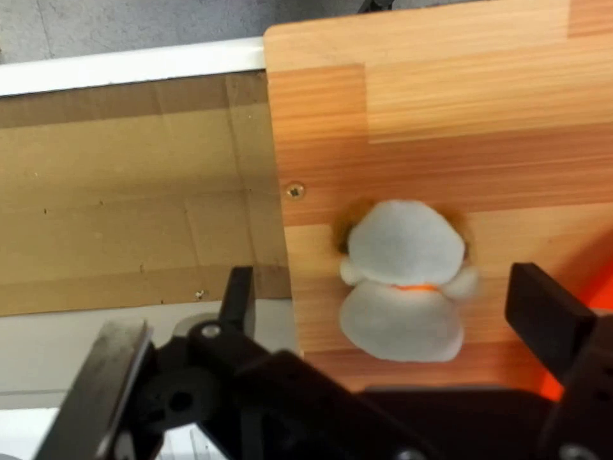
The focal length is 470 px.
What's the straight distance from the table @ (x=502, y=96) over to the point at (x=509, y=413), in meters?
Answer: About 0.122 meters.
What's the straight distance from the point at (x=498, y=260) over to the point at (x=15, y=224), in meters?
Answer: About 0.292 meters.
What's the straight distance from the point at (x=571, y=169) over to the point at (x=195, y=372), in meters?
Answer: About 0.155 meters.
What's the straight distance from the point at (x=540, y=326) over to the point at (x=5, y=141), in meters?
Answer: About 0.304 meters.
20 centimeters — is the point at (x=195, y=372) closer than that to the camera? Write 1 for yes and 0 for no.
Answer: 1
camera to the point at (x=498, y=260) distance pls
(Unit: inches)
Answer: Roughly 7.7 inches from the viewpoint.
